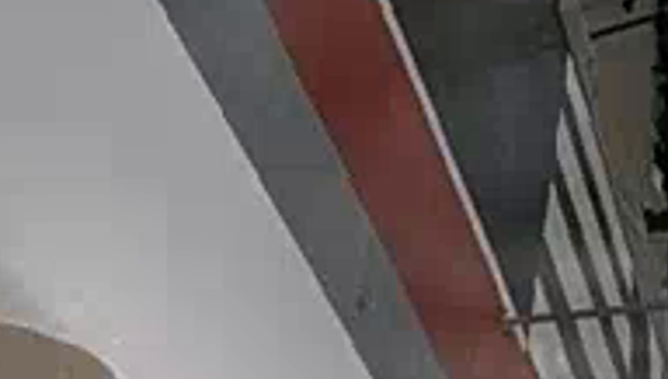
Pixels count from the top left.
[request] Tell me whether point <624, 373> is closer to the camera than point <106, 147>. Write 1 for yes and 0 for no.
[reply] 0
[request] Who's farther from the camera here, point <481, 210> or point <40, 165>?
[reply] point <481, 210>
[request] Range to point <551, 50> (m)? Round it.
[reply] 5.7
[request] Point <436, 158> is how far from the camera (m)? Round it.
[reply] 3.3
